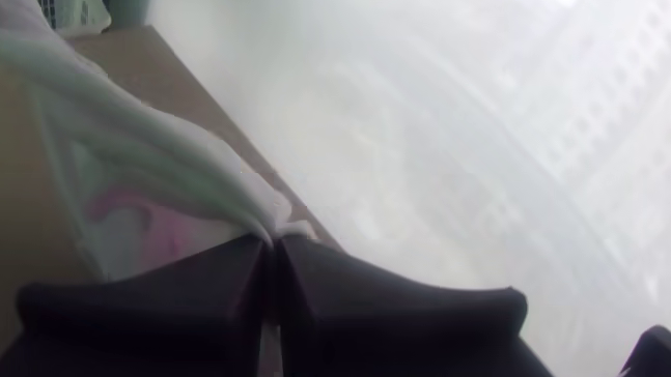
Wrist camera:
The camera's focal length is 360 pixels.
The depth at the point at (x=525, y=202) is 55.0 centimetres.
The depth at the point at (x=311, y=185) is 81.4 centimetres.
Out of the point at (x=365, y=60) and the point at (x=467, y=63), closest to the camera is the point at (x=467, y=63).
The depth gap between the point at (x=65, y=272) and the farther point at (x=426, y=9) is 21.7 centimetres.
The point at (x=122, y=85) has a depth from the camera of 52.8 centimetres.
The point at (x=525, y=202) and the point at (x=65, y=272) sit about 67.3 centimetres from each other.
Straight-line distance, the point at (x=122, y=85) to the point at (x=311, y=185): 46.1 centimetres.
Straight-line distance, the point at (x=467, y=63) to the point at (x=365, y=60): 19.8 centimetres.
